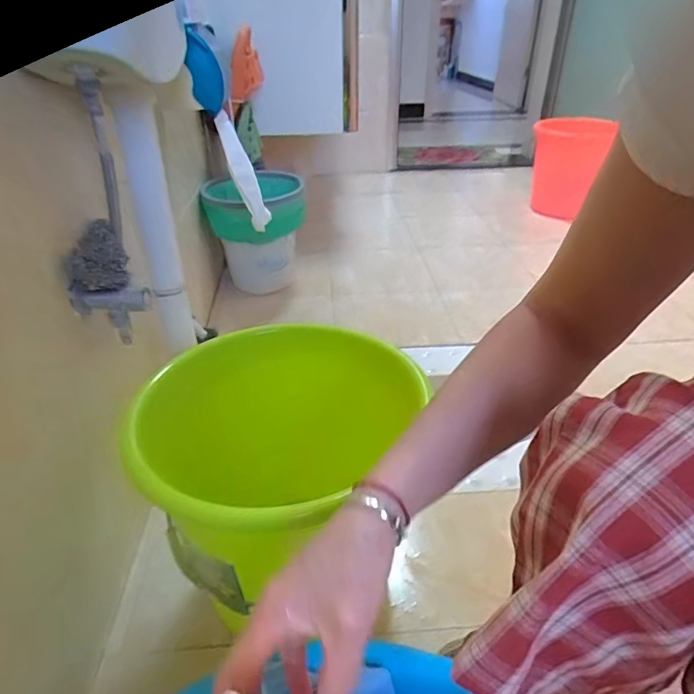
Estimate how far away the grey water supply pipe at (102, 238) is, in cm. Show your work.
Endpoints: (77, 71), (134, 311)
Actual size ~ 28.1 cm
Size in pixels = sqrt((134 - 77)**2 + (311 - 71)**2) = 247 px
Focal length ~ 480 px
Distance from the camera = focal length * actual size / size in pixels = 480 * 28.1 / 247 = 54.6 cm
